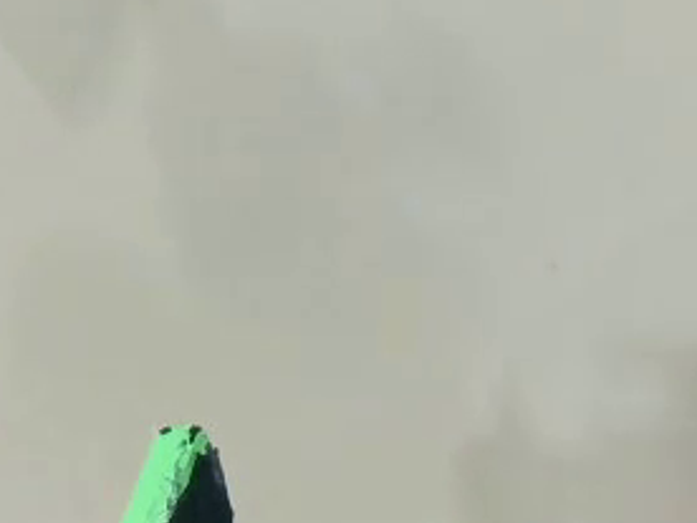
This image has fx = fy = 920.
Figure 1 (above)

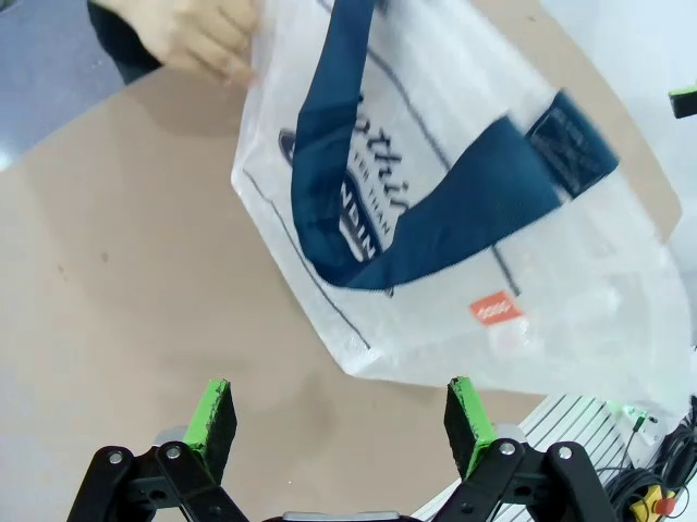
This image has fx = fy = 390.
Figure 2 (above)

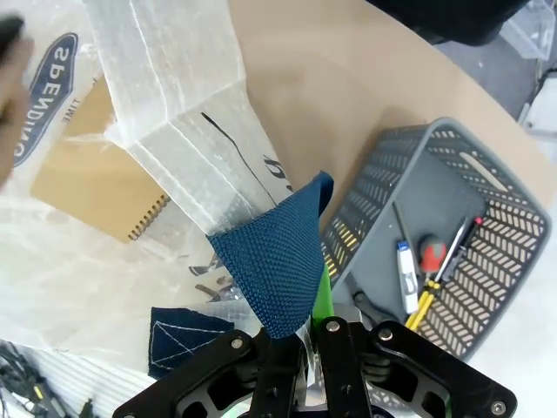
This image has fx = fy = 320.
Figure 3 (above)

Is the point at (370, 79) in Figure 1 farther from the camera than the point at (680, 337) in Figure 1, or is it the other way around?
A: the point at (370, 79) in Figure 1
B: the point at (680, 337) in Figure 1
A: the point at (370, 79) in Figure 1
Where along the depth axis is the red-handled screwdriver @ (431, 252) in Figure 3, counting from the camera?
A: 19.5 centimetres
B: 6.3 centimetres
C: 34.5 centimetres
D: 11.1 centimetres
C: 34.5 centimetres
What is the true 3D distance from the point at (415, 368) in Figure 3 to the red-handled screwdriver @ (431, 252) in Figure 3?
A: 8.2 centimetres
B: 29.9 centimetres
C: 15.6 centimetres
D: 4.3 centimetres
B: 29.9 centimetres
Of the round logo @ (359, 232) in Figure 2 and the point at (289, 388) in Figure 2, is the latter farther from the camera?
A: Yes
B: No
A: Yes
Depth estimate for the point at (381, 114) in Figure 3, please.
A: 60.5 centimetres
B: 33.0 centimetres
B: 33.0 centimetres
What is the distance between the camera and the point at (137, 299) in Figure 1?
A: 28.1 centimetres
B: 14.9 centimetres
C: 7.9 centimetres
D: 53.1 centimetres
D: 53.1 centimetres
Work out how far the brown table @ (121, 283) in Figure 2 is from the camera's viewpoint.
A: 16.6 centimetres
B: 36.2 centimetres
B: 36.2 centimetres
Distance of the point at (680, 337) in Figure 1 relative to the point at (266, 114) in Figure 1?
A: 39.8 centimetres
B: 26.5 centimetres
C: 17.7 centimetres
B: 26.5 centimetres
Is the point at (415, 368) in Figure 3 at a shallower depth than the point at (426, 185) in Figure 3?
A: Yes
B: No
A: Yes
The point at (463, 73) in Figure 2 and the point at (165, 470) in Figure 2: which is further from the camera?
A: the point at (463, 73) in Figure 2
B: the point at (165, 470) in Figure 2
A: the point at (463, 73) in Figure 2
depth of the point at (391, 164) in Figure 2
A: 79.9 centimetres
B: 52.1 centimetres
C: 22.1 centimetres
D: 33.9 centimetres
C: 22.1 centimetres
